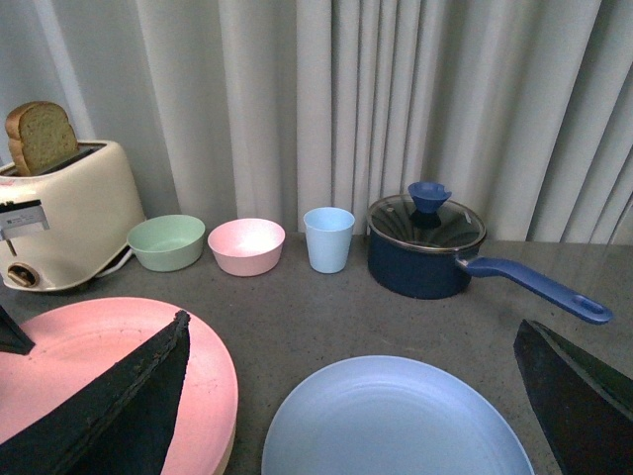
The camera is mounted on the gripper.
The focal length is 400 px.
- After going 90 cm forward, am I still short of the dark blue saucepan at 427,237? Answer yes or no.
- no
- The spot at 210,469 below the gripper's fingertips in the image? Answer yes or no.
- Yes.
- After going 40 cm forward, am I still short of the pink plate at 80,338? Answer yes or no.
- no
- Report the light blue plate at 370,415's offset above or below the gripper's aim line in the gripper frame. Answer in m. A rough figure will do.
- You'd move 0.27 m down.
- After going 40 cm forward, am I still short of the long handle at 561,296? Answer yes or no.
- no
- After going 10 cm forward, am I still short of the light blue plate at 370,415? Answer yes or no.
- yes
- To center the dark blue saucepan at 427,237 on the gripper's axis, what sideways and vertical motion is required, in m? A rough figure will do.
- It's 0.14 m right and 0.19 m down.
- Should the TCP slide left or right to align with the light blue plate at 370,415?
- Right, that's it.
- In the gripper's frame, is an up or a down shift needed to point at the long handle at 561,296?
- It's down in the gripper's frame.
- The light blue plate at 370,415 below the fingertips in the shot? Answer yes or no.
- Yes.
